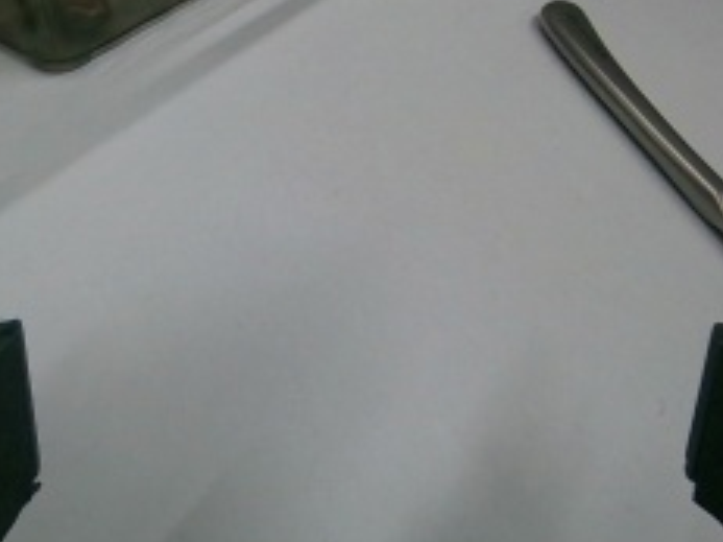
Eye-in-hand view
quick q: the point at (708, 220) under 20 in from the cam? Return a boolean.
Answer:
true
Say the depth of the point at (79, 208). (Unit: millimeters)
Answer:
The distance from the camera to the point at (79, 208) is 167 mm.
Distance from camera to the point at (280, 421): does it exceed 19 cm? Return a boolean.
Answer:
false
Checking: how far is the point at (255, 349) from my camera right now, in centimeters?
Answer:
The depth of the point at (255, 349) is 14.7 cm.
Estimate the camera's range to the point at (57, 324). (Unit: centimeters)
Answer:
Seen from the camera, the point at (57, 324) lies at a depth of 14.3 cm.
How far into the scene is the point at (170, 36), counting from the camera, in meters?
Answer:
The range from the camera to the point at (170, 36) is 0.220 m.
